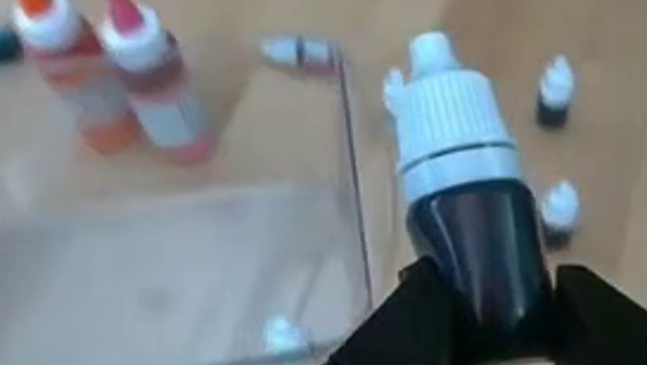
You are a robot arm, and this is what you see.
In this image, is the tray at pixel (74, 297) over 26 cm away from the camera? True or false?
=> True
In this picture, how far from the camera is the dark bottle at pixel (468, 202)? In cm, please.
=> Around 10.4 cm
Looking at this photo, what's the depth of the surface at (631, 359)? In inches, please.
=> Around 2.9 in
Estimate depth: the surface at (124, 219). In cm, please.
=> Around 43.6 cm
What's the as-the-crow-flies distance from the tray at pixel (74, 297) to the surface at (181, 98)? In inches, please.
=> Around 4.6 in
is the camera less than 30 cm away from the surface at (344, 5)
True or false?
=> False
